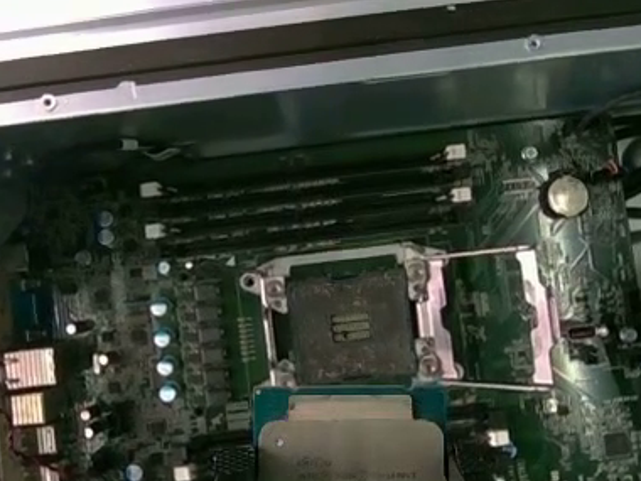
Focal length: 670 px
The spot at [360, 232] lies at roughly 33 centimeters from the camera.
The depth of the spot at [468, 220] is 33 centimeters.
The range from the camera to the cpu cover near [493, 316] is 33 centimeters.
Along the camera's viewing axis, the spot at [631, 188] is 34 centimeters out.
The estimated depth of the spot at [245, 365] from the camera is 33 centimeters.
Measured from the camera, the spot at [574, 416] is 33 centimeters away.
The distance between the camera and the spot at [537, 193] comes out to 33 centimeters.
